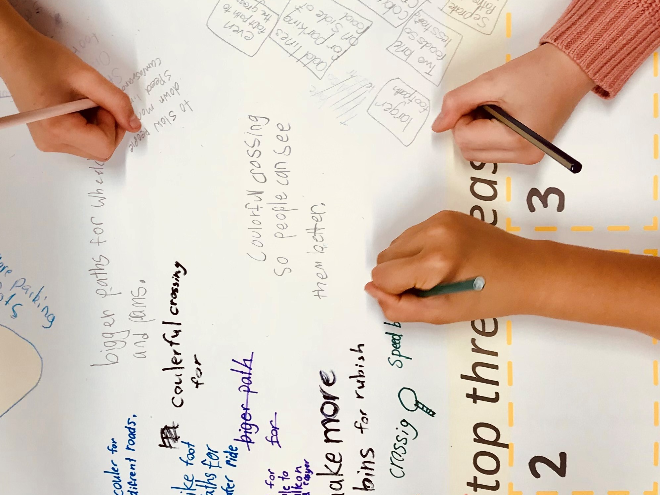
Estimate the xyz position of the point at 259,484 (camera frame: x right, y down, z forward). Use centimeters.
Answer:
(-8, 25, 77)

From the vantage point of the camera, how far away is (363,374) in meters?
0.79

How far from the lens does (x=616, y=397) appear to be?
828mm

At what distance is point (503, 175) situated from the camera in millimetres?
819

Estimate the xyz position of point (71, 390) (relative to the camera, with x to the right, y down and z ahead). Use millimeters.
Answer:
(-277, 153, 742)

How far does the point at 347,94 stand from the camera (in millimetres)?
790

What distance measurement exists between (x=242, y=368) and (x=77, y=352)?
18 cm

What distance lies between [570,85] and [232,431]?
0.50 m

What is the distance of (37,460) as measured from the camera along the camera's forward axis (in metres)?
0.73

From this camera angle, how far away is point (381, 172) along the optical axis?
0.79 meters

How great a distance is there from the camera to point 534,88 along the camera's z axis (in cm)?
79

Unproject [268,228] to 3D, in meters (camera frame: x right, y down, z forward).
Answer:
(-0.07, -0.02, 0.77)

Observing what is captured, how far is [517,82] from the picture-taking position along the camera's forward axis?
0.78m

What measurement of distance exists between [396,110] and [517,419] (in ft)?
1.17

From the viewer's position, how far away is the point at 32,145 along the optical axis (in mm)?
740

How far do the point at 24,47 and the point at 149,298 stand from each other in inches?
11.3

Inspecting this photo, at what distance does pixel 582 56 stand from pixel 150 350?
1.77 feet

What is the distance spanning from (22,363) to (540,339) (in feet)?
1.83
